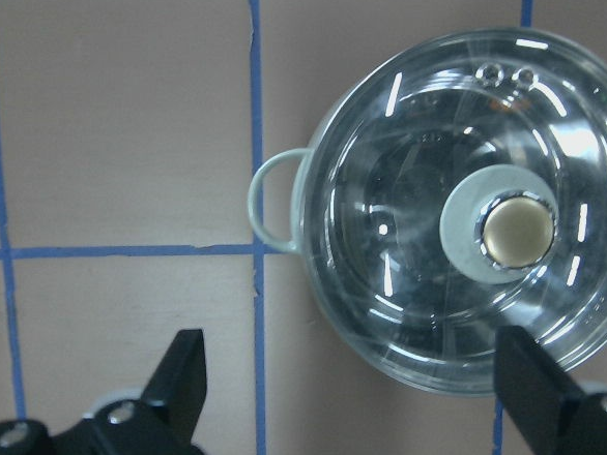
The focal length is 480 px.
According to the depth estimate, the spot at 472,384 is 294 millimeters from the camera.
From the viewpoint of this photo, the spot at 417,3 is 398 millimeters away.
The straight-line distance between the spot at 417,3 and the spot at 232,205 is 230 millimeters.
